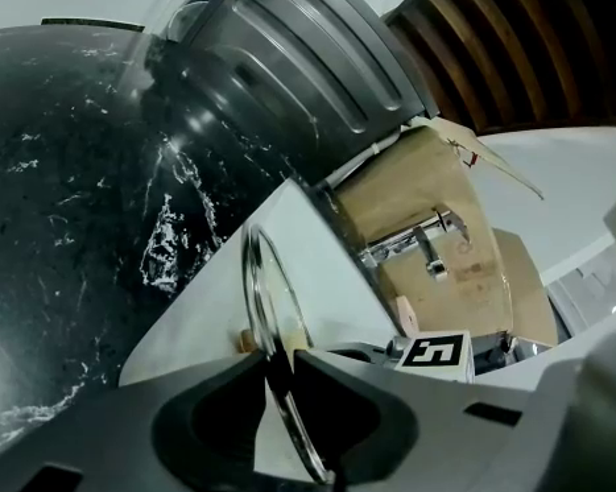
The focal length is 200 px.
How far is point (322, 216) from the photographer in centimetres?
32.1

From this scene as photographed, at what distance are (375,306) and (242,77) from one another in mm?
586

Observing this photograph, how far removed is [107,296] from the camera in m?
0.05

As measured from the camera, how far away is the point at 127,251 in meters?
0.07

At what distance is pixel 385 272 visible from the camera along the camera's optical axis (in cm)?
48.1

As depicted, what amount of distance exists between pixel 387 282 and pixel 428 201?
0.20 metres

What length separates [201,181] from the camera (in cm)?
12.0

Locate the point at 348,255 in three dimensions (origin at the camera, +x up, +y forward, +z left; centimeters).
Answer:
(-1.6, 34.8, -7.1)

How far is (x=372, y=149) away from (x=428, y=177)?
0.616 feet

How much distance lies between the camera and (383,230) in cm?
42.4

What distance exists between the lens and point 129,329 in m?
0.05

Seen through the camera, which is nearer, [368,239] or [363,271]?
[363,271]

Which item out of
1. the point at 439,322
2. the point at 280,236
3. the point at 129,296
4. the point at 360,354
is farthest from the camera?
the point at 439,322

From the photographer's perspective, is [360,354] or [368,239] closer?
[360,354]

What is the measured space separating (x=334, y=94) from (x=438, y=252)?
0.41 meters

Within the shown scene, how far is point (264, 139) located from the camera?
0.793 ft

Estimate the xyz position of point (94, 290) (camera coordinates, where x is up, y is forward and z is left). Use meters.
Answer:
(-0.016, 0.048, 0.079)
